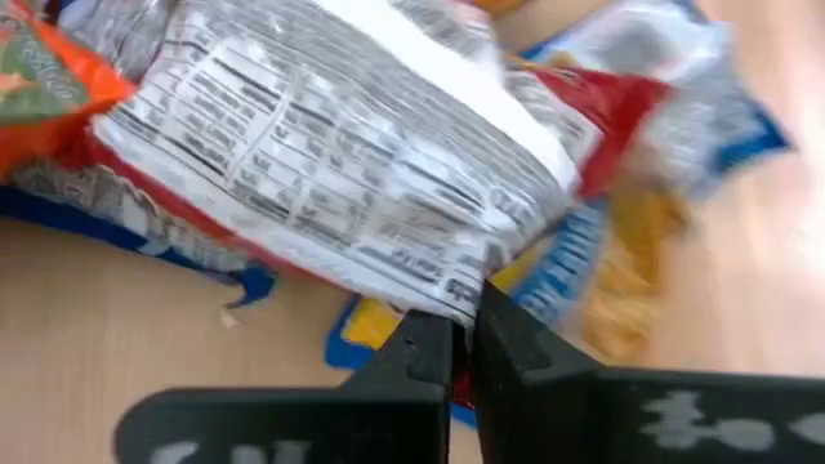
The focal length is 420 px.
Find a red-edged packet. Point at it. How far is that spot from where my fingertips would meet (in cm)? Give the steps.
Where the fingertips would meet: at (451, 303), depth ≈ 10.9 cm
Red-edged packet: at (594, 105), depth ≈ 12.2 cm
Ahead = object depth - fingertip depth = 12.2 - 10.9 = 1.3 cm
Right of the fingertips ≈ 4.3 cm
Down from the fingertips ≈ -5.6 cm
Total distance = sqrt(ahead^2 + right^2 + down^2) = sqrt(1.3^2 + 4.3^2 + (-5.6)^2) = 7.2 cm
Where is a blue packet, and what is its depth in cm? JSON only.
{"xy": [72, 201], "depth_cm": 13.2}
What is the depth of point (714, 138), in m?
0.20
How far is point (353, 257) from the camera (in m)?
0.10
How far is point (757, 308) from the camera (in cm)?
23.2
